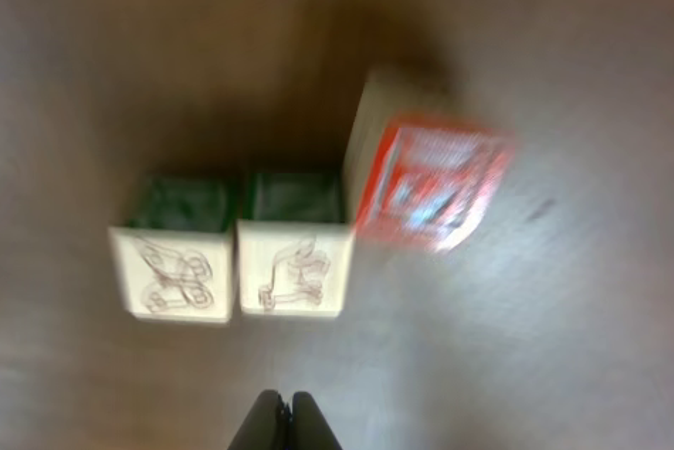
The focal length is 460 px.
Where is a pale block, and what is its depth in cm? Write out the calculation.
Pixel: (176, 269)
Opposite edges: (118, 273), (231, 277)
Size in pixels = sqrt((231 - 118)^2 + (277 - 273)^2) = 113 px
Real size ≈ 3.1 cm
Depth = focal length * real size / size in pixels = 460 * 3.1 / 113 = 12.6 cm
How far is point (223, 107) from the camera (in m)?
0.13
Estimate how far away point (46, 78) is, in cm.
12.2
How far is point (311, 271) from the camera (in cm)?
12.2
